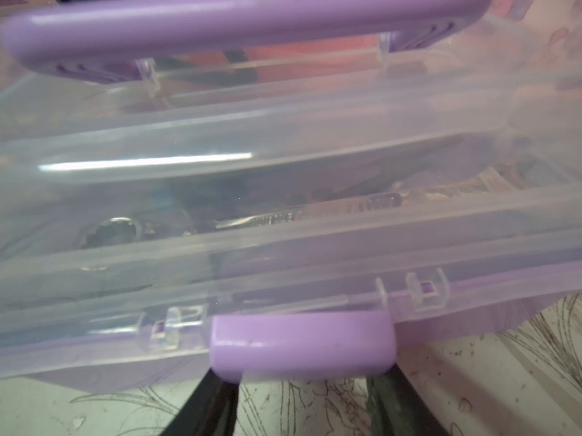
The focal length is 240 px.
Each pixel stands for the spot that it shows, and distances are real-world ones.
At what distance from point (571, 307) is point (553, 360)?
3.7cm

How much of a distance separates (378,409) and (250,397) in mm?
72

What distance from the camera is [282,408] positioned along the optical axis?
0.403ft

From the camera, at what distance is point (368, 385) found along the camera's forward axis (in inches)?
3.68

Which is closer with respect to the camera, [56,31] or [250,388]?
[56,31]

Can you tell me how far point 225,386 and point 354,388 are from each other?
78 millimetres

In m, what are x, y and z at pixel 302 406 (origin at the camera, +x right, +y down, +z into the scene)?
(0.006, 0.087, 0.122)

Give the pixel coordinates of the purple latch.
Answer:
(302, 345)

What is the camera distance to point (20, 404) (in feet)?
0.454

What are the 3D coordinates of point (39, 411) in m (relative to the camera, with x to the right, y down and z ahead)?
(-0.130, 0.094, 0.135)

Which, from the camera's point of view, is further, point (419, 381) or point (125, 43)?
point (419, 381)

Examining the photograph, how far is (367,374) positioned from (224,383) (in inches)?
1.68

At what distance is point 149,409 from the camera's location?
13.0 centimetres

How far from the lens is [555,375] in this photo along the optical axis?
0.386ft

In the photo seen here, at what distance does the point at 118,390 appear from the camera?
0.448 feet

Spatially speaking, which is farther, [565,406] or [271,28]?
[565,406]

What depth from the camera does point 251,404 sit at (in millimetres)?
126

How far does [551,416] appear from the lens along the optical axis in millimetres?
108
